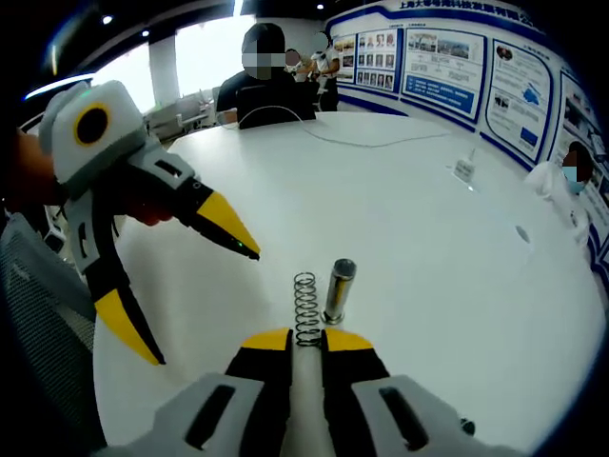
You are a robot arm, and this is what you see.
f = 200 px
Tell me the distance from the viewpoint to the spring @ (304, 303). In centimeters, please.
13.9 cm
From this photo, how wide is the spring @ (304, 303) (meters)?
0.017 m
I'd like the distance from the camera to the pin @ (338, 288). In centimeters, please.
9.7 cm
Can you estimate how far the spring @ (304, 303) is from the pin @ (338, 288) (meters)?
0.050 m
